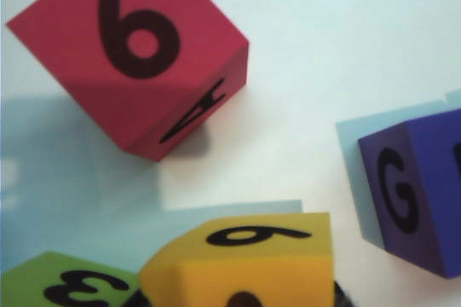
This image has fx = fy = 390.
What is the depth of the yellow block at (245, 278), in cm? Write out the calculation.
Physical size ≈ 4.4 cm
Endpoints: (140, 278), (332, 278)
Apparent size = 332 − 140 = 192 px
Depth = focal length × physical size / apparent size = 390 × 4.4 / 192 = 8.9 cm
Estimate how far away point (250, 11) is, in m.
0.172
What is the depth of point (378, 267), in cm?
16.6
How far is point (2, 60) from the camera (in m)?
0.159
